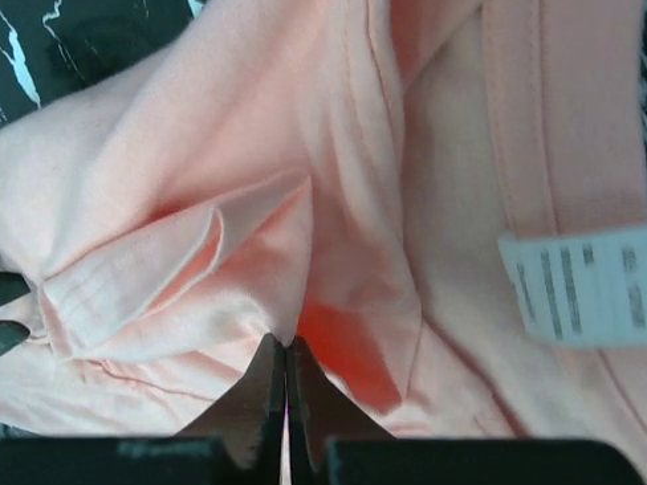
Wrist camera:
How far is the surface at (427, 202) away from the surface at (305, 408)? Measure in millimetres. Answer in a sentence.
It's about 69 millimeters.
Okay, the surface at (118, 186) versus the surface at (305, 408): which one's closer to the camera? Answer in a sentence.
The closer one is the surface at (305, 408).
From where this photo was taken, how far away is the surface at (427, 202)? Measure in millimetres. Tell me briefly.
Estimated at 138 millimeters.
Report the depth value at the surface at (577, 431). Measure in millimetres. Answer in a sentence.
The surface at (577, 431) sits about 143 millimeters away.
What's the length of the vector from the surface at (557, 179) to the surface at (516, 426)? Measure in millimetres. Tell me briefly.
About 78 millimeters.
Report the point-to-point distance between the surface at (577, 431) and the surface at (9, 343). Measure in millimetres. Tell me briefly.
Roughly 274 millimeters.
